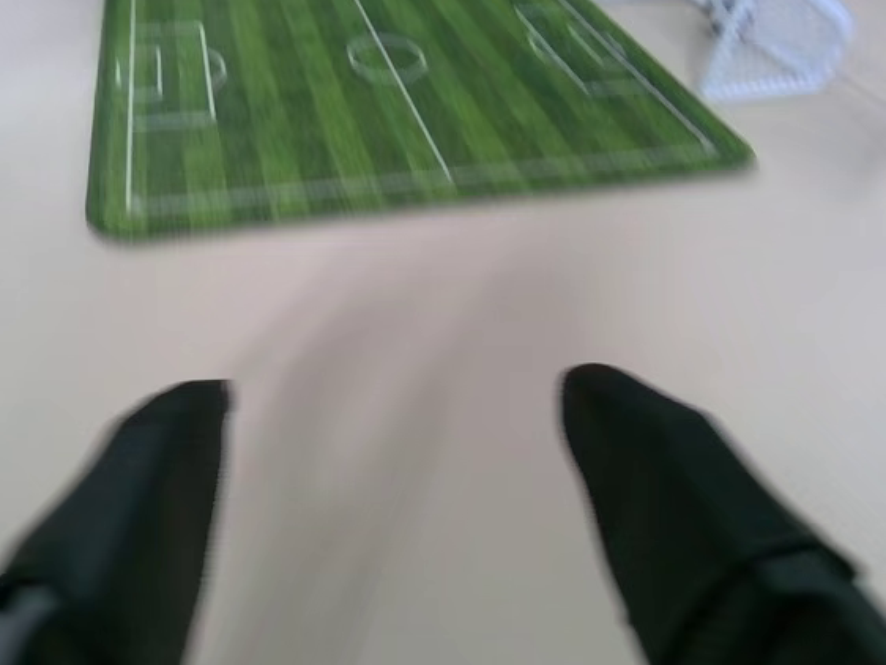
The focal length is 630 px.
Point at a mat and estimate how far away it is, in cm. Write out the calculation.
Pixel: (398, 95)
Edges: (94, 113), (640, 48)
Apparent size = √((640 − 94)² + (113 − 48)²) = 550 px
Physical size ≈ 24.6 cm
Distance = focal length × physical size / apparent size = 630 × 24.6 / 550 = 28.2 cm
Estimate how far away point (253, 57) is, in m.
0.273
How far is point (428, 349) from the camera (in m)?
0.170
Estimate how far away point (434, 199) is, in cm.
21.4
